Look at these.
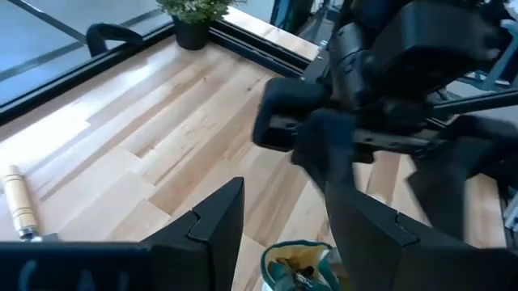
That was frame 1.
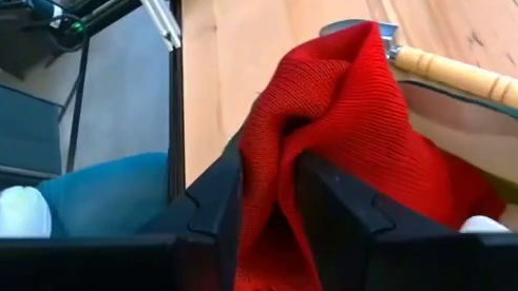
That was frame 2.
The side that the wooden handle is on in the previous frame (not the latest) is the left.
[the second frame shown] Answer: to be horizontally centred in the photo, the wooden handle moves left.
